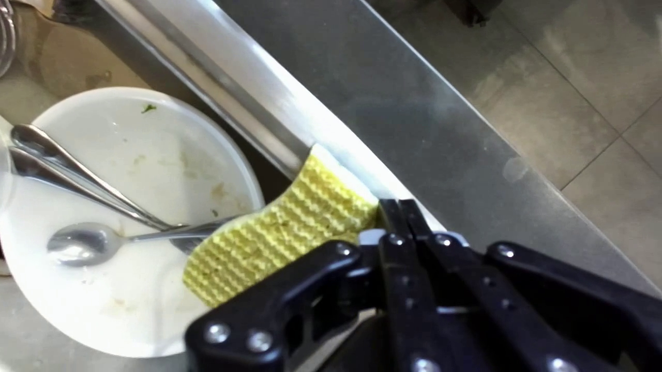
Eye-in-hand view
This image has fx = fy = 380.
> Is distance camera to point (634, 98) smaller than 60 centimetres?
No.
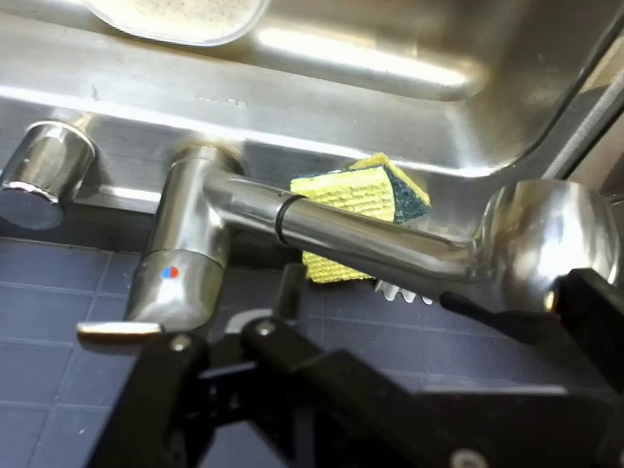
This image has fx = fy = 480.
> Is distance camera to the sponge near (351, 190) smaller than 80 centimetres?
Yes.
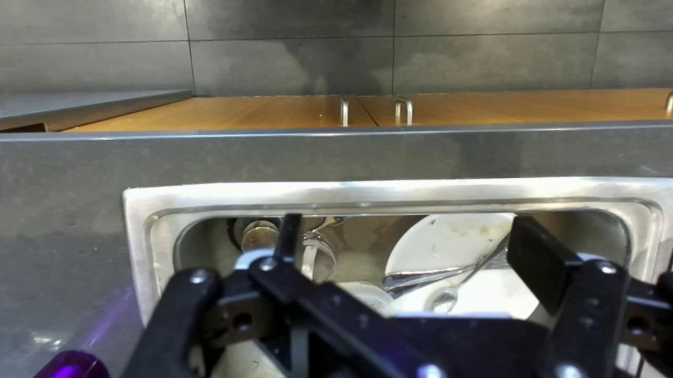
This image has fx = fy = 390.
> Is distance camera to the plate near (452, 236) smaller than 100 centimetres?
Yes.
